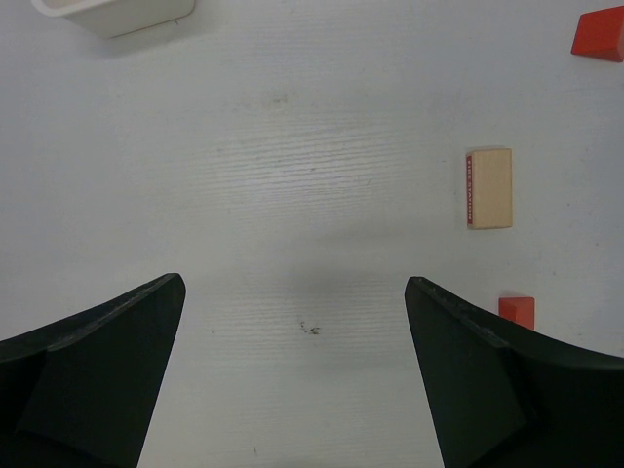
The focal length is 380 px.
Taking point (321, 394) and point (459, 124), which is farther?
point (321, 394)

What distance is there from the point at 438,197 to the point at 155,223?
228 millimetres

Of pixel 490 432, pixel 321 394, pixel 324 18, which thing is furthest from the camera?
pixel 321 394

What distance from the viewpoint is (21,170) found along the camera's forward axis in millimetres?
314

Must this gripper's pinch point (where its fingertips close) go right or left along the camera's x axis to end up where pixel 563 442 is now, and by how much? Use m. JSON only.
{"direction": "right", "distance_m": 0.048}

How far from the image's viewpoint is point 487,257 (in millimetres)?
299

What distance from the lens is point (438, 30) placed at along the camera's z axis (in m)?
0.29

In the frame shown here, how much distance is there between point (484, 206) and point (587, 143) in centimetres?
9.6

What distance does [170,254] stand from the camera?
0.31 m

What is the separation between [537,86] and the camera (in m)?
0.29

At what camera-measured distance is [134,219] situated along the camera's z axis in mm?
312

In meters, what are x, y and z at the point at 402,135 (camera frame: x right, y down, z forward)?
(0.073, -0.082, 0.296)

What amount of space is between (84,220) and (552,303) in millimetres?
386

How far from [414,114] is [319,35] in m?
0.10

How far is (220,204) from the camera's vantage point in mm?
307

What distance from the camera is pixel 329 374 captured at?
0.31m

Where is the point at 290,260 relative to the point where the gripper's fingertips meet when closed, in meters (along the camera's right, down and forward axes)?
(-0.009, 0.000, 0.158)

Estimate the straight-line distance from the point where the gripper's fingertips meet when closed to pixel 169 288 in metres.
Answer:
0.05

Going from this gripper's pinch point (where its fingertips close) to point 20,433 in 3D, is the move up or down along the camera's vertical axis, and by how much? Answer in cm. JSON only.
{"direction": "down", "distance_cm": 1.7}

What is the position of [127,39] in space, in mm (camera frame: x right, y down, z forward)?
(-145, -161, 301)

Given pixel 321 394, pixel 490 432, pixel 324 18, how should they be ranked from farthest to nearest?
1. pixel 321 394
2. pixel 324 18
3. pixel 490 432

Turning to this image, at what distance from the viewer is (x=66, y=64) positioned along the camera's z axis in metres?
0.31

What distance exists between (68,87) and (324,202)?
0.23 meters

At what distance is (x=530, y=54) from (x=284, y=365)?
1.019 ft

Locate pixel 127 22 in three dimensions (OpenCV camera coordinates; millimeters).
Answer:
(-136, -162, 281)

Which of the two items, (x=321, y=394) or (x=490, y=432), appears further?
(x=321, y=394)

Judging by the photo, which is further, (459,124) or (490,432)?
(459,124)
